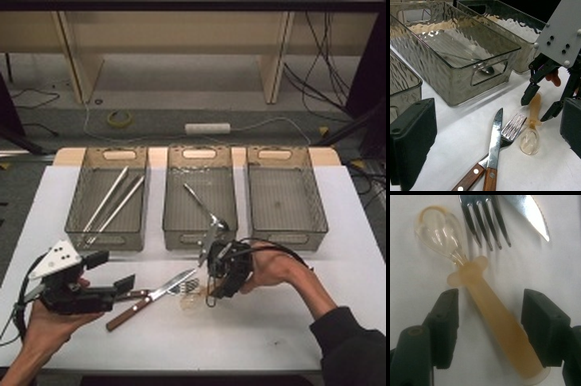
Find the depth of the spot at pixel [481, 290]. Use cm. Round it.
11 centimeters.

I want to know how far the amber plastic spoon located at [493, 310] is from the camera. Use cm. Round it.
11 centimeters.

I want to know how far the spot at pixel [537, 203] is from the camera. Use cm. Round it.
12 centimeters.

What distance is the spot at pixel [430, 290] from the camera at, in cm? Round it.
12 centimeters.

